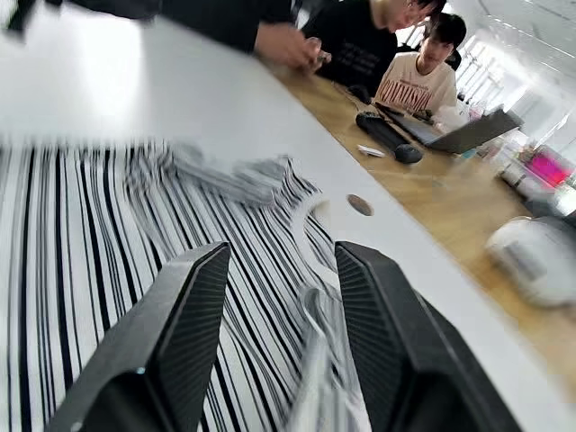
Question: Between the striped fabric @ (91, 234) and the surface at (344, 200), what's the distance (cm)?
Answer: 32.1 cm.

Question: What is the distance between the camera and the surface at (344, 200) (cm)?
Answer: 41.8 cm.

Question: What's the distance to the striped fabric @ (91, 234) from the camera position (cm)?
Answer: 19.8 cm.

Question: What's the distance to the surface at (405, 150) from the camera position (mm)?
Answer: 703 mm.

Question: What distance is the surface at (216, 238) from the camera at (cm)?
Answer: 24.6 cm.

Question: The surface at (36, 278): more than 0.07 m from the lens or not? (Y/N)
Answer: Y.

